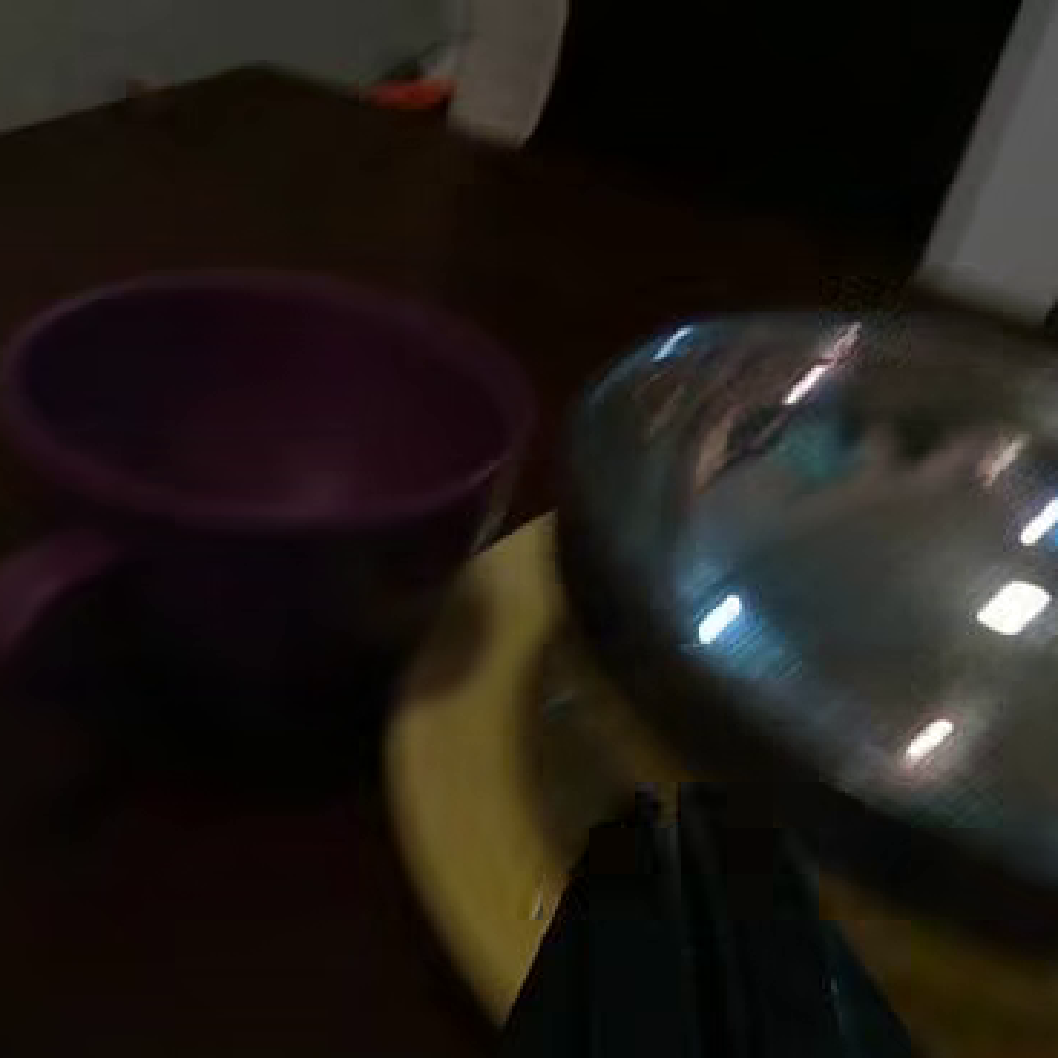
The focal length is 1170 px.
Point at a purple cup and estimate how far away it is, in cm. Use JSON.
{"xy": [286, 452], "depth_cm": 26.8}
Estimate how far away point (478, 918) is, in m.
0.201
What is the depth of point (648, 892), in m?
0.088
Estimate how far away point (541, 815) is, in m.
0.219
